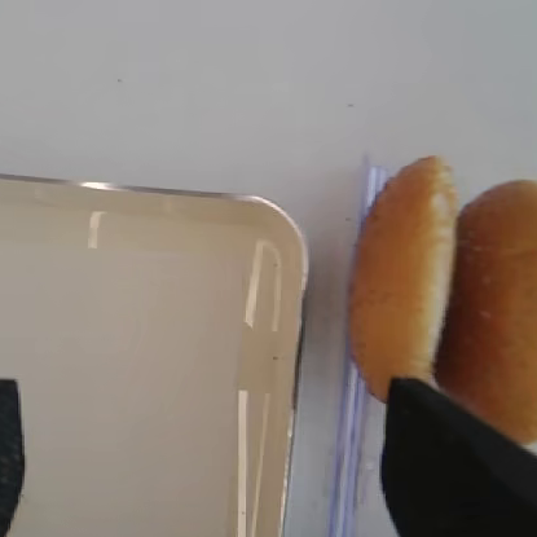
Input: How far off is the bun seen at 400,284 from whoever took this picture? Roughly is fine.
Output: Approx. 8 inches.
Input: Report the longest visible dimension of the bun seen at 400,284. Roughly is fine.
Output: Approx. 3 inches.
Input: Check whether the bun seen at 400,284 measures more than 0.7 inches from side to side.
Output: Yep.
